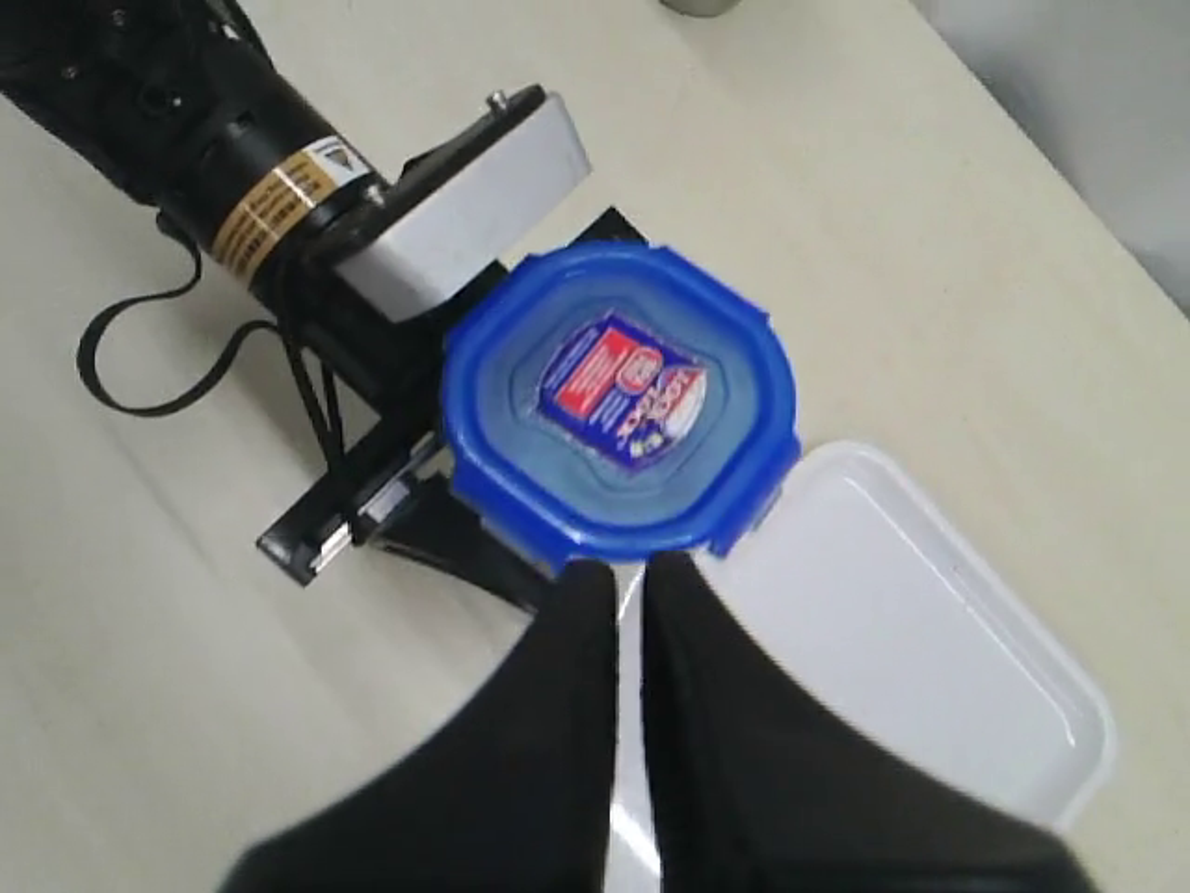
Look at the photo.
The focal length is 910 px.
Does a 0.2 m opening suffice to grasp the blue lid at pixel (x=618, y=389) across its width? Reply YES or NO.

YES

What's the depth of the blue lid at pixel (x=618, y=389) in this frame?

approximately 0.253 m

